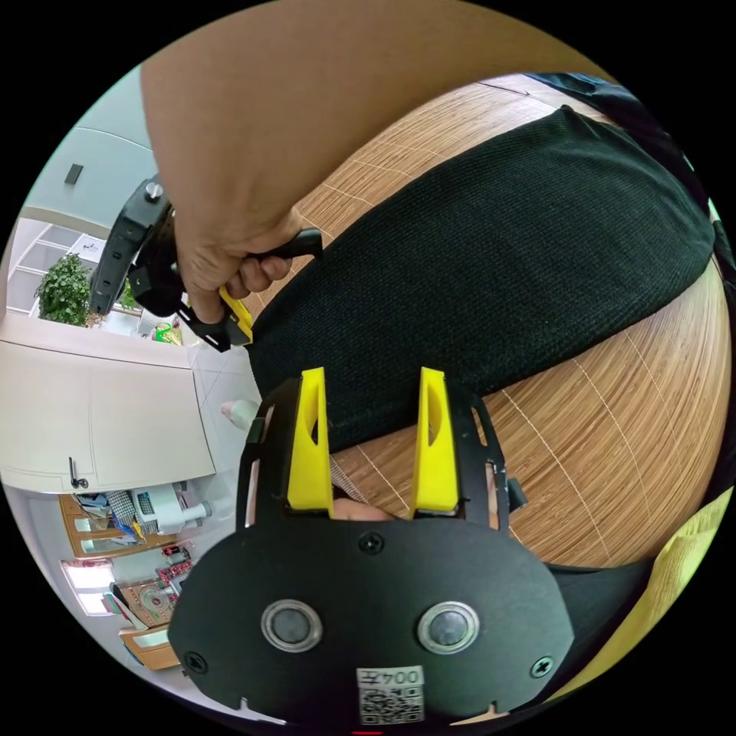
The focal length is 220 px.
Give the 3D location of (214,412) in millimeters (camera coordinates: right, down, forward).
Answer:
(-1239, 299, 1434)

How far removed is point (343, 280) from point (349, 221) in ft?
0.345

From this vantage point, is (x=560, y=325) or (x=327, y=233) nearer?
(x=560, y=325)

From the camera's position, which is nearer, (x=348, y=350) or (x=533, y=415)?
(x=533, y=415)

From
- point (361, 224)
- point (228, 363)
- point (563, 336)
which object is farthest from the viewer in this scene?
point (228, 363)

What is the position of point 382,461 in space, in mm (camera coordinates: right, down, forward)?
(12, 90, 216)

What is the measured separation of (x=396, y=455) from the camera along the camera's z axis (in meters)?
0.212

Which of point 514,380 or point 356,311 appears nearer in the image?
point 514,380

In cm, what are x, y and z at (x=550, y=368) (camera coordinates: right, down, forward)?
(16.5, -0.6, 15.9)

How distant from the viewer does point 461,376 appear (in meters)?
0.181

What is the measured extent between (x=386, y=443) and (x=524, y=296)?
0.646 feet

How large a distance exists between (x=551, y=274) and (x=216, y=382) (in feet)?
6.316

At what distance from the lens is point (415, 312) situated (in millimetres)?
202

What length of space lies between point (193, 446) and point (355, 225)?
187.3 centimetres

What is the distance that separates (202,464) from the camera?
1.275 metres

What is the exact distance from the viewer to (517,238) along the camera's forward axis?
0.164m

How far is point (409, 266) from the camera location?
0.679 feet

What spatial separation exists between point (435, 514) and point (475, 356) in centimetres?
15.1

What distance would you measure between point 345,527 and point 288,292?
0.895ft

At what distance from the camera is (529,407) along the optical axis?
166 millimetres

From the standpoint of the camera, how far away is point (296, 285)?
0.252 meters

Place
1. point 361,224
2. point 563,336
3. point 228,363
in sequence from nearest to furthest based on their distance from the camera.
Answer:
1. point 563,336
2. point 361,224
3. point 228,363

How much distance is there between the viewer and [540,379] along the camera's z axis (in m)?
0.162
